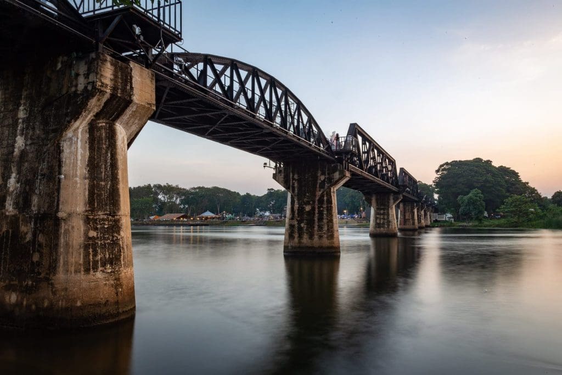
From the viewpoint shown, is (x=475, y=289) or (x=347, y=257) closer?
(x=475, y=289)

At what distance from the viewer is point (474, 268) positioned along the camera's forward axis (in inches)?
1230

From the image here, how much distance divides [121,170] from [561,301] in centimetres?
2077

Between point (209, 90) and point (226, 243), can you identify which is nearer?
point (209, 90)

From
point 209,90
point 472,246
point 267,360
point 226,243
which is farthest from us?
point 226,243

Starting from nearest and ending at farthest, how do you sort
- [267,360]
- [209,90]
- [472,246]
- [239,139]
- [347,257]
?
1. [267,360]
2. [209,90]
3. [239,139]
4. [347,257]
5. [472,246]

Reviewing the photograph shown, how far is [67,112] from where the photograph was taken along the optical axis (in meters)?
12.4

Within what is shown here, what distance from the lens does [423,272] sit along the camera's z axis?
29406 millimetres

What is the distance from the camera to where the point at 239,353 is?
11.4 metres

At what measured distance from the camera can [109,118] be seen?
13148 mm

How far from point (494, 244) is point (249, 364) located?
186 feet

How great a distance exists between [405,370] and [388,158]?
212 ft

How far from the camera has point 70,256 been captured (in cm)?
1170

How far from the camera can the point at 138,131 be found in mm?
14633

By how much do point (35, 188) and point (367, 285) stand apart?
18196mm

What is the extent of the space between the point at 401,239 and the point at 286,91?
52272 mm

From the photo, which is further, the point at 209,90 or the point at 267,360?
the point at 209,90

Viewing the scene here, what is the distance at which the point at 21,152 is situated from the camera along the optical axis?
12680mm

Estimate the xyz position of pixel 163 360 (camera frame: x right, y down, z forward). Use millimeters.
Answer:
(-3203, 4719, 10711)

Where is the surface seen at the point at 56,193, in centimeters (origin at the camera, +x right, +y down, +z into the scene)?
(-677, 18, 1188)

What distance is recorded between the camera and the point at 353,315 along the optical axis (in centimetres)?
1612

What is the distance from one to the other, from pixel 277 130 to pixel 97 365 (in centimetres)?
2006

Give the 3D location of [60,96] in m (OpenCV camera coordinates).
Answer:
(-7.02, -2.90, 12.55)
